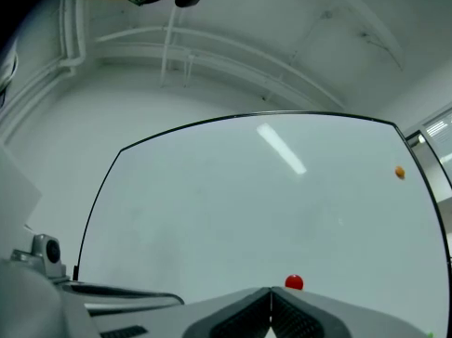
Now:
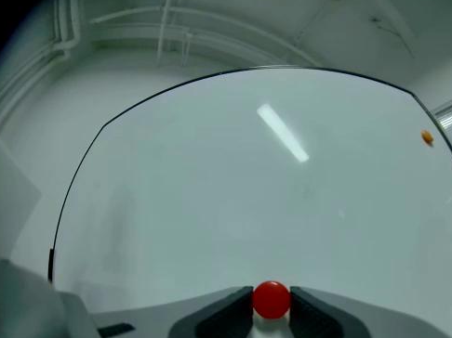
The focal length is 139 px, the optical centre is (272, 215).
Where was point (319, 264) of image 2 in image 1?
[317, 267]
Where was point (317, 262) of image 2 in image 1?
[316, 266]
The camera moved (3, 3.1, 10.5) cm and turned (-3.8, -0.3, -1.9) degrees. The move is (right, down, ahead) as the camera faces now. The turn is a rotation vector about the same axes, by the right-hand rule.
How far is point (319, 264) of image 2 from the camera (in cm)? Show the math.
In image 1: (317, 267)
Lens distortion: small
Corrected for the turn = (317, 267) rotated by (3.8, 0.3, 1.9) degrees = (315, 258)
Shift in y = 258 - 264 = -6 px, too small to triangulate
Estimated depth ≈ 12.1 cm
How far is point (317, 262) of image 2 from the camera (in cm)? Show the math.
In image 1: (316, 266)
Lens distortion: small
Corrected for the turn = (316, 266) rotated by (3.8, 0.3, 1.9) degrees = (314, 257)
Shift in y = 257 - 262 = -5 px, too small to triangulate
Estimated depth ≈ 12.1 cm
